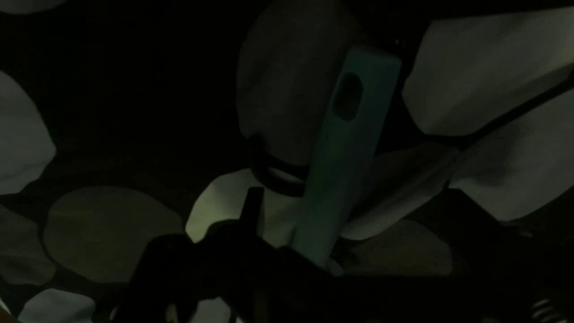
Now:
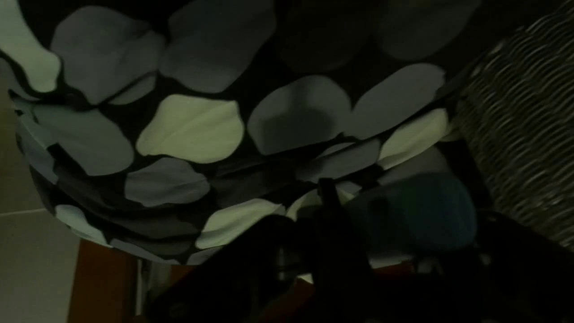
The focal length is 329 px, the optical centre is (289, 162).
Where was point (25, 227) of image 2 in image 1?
out of view
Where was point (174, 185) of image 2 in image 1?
out of view
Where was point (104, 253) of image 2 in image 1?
out of view
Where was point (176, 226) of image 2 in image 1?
out of view
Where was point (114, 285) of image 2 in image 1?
out of view
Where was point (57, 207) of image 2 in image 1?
out of view
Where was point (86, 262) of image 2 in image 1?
out of view
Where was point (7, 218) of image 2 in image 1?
out of view
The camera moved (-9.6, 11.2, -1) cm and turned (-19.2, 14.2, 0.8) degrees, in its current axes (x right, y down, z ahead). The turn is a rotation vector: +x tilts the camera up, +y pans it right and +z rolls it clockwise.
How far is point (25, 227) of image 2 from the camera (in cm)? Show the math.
Same point in image 1: out of view, so can't triangulate
Depth by eye ≈ 121.3 cm
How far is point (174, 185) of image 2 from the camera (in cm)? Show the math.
Same point in image 1: out of view, so can't triangulate
Depth by eye ≈ 35.0 cm
